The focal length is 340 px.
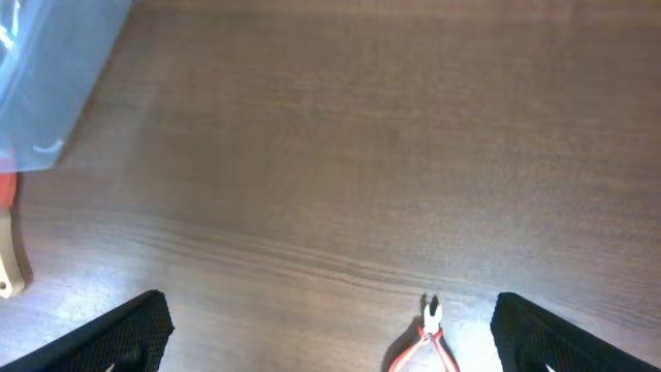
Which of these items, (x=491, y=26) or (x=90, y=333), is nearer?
(x=90, y=333)

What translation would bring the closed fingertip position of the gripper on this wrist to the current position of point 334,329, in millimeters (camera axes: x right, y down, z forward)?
(7, 120, 264)

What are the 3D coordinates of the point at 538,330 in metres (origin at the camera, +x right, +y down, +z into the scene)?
(0.047, 0.032, 0.074)

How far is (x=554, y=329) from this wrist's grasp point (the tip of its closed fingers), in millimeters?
54

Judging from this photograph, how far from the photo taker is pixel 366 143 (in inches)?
13.23

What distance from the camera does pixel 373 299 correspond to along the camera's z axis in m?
0.348

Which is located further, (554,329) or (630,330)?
(630,330)

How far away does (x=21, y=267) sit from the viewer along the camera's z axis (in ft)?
1.391

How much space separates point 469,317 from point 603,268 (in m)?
0.130

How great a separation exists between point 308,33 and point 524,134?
23.0 centimetres

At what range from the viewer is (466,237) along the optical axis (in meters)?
0.327

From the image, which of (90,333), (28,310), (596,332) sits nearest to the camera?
(90,333)

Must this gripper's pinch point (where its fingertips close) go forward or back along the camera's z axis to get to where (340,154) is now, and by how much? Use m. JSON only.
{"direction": "forward", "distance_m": 0.247}

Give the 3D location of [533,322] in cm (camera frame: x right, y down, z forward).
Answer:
(4.7, 3.2, 7.6)

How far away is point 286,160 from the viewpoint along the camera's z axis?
0.352 m

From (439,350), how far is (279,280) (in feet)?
0.585

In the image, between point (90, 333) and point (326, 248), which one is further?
point (326, 248)

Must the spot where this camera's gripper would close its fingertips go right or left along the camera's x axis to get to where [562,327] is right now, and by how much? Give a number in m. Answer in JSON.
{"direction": "right", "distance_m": 0.050}

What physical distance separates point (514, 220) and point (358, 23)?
0.798 ft

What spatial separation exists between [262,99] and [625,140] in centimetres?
34.2

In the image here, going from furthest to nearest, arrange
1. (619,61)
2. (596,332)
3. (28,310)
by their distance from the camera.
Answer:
1. (28,310)
2. (596,332)
3. (619,61)

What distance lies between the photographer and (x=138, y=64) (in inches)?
14.64

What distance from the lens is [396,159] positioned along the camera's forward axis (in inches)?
13.08

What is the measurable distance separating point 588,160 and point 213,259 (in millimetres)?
389

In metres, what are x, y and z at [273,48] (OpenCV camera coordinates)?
(-0.056, -0.141, 0.344)

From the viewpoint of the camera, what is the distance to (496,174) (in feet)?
1.041

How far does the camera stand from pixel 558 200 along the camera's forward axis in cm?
31.0
